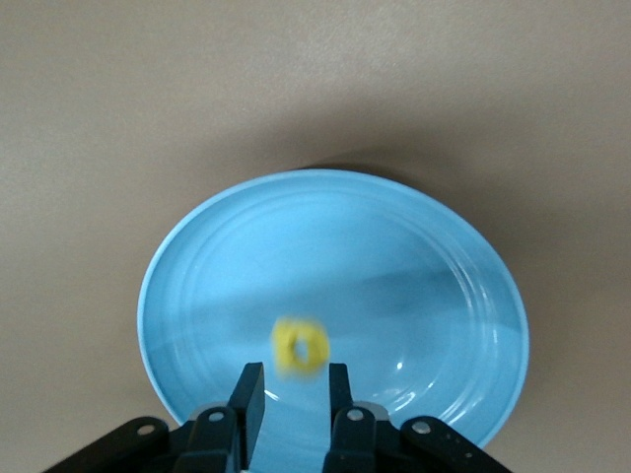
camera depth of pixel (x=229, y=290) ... 207 mm.
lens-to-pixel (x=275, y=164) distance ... 188 mm.
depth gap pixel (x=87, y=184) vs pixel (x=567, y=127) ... 32 mm.
